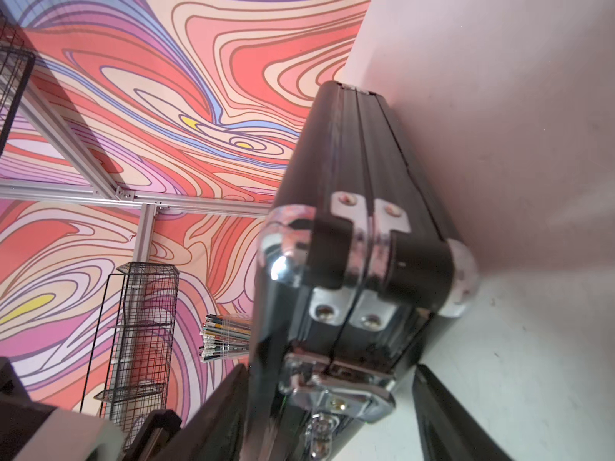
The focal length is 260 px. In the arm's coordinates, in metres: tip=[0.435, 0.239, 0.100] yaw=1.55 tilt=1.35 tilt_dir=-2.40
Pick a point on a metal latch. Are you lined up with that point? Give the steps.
Metal latch: pixel (331, 388)
Spot straight below the gripper: (332, 377)
Offset right in the picture ~ 0.009 m
Offset up in the picture ~ -0.001 m
Picture right, in the arm's axes = (cos(yaw), sin(yaw)) = (cos(1.55), sin(1.55)) = (0.021, 1.000)
Picture up, in the arm's axes = (-sin(yaw), cos(yaw)) = (-1.000, 0.021)
Move = offset right * picture right + offset up * picture up = 0.009 * (0.021, 1.000) + (-0.001) * (-1.000, 0.021) = (0.001, 0.009) m
New position = tip + move = (0.435, 0.239) + (0.001, 0.009) = (0.436, 0.248) m
Distance to move = sqrt(0.001**2 + 0.009**2) = 0.009 m
Lined up (within 0.02 m)? 0.009 < 0.02, so yes
